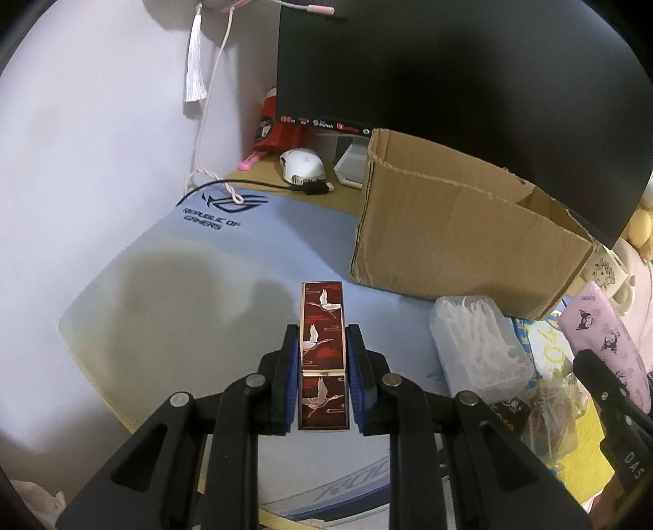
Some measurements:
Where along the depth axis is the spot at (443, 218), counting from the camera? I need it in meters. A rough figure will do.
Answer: 0.15
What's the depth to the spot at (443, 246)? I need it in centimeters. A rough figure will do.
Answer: 16
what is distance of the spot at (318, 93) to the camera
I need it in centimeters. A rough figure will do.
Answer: 26
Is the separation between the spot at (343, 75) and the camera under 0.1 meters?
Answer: Nope
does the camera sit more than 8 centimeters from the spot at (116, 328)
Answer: Yep
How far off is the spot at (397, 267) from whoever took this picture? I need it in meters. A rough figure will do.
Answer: 0.19
